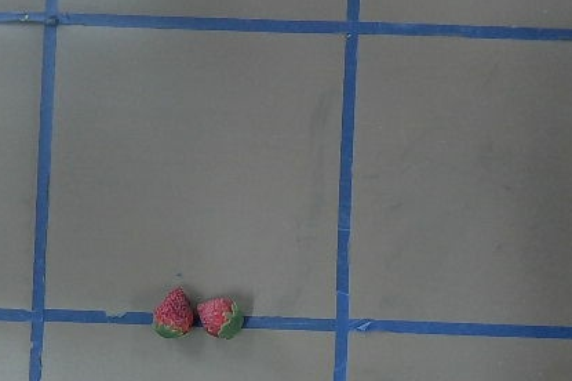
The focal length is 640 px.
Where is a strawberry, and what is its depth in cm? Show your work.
Location: (171, 318)
Opposite edges: (153, 324), (190, 306)
Size in pixels = √((190 - 153)² + (324 - 306)²) = 41 px
Physical size ≈ 3.1 cm
Depth = focal length · physical size / size in pixels = 640 · 3.1 / 41 = 48.4 cm
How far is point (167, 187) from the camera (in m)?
0.511
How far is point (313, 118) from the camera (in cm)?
51.0
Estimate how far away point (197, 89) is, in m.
0.510
